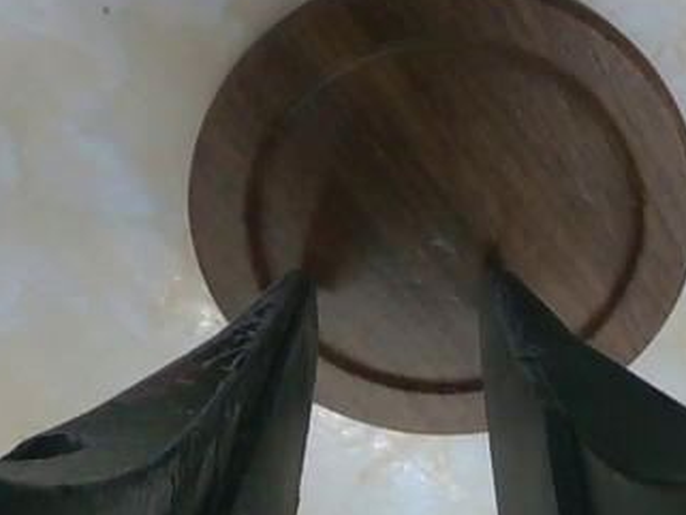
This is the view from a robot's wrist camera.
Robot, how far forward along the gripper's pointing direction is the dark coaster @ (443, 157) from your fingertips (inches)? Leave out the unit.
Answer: 0.6
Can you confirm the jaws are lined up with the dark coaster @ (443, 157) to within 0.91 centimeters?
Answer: no
